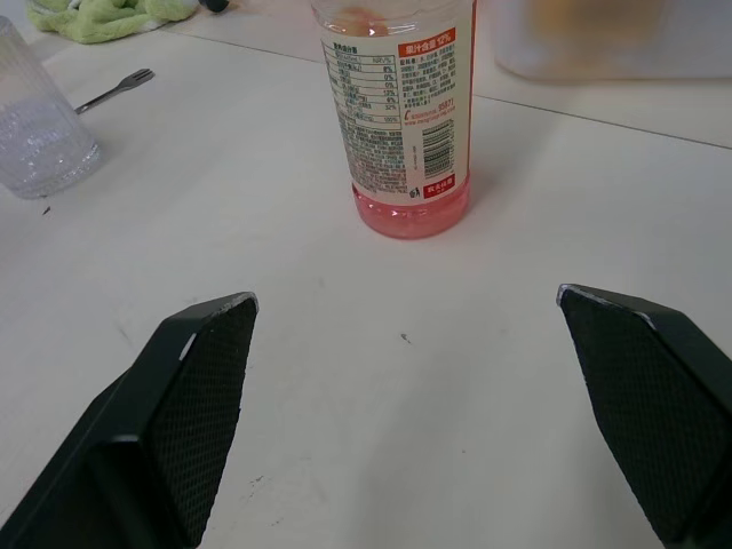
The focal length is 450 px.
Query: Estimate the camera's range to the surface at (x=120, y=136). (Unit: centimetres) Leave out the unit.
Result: 34.5
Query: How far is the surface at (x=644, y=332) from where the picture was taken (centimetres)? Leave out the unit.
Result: 7.2
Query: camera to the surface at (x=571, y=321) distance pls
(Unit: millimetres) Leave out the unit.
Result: 99
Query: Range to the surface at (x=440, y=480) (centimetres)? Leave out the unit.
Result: 15.2
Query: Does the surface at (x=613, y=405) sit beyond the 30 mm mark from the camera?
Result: yes
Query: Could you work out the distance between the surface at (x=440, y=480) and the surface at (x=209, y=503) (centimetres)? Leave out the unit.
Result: 9.9
